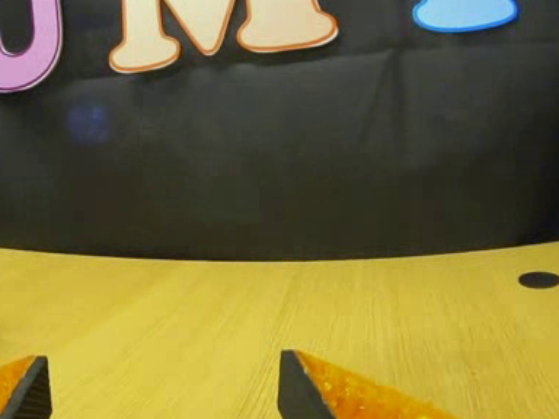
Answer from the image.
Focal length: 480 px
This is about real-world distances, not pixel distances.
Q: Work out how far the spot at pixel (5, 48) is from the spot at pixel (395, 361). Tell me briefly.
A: They're about 88.5 cm apart.
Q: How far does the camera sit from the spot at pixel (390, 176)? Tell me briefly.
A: Maybe 67.9 cm.
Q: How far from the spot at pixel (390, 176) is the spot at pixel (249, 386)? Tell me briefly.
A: I get 42.4 cm.
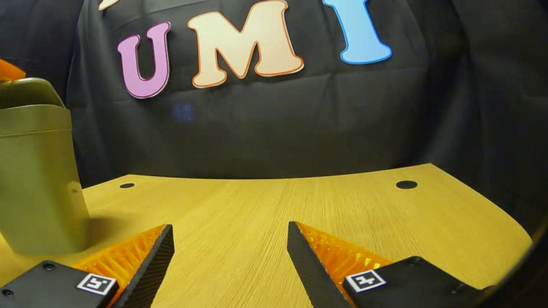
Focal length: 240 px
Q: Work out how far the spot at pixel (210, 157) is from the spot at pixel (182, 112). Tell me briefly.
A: They're about 21.4 cm apart.
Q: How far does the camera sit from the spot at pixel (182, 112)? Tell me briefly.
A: Maybe 74.5 cm.
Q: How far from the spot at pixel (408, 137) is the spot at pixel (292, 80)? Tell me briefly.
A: I get 42.6 cm.
